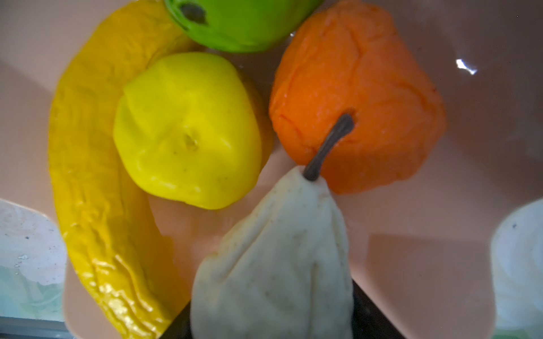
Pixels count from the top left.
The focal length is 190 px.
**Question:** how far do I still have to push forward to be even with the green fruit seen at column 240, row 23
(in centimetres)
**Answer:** About 1.4 cm along the axis.

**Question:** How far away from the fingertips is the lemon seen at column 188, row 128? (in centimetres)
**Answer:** The fingertips are 7.8 cm from the lemon seen at column 188, row 128.

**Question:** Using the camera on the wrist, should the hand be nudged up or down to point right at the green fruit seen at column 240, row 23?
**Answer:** Move the hand up.

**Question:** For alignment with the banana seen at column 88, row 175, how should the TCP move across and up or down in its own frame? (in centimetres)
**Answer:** You'd go 7.8 cm left and 5.2 cm up.

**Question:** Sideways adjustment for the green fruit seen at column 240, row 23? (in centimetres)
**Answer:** Maybe 1.1 cm left.

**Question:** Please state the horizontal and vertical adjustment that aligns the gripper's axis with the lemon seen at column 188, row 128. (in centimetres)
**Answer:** Aligning the claw with the lemon seen at column 188, row 128 in gripper coordinates takes 3.3 cm left and 7.0 cm up.

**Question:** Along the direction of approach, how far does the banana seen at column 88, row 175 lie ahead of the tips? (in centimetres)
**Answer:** 0.8 cm forward.

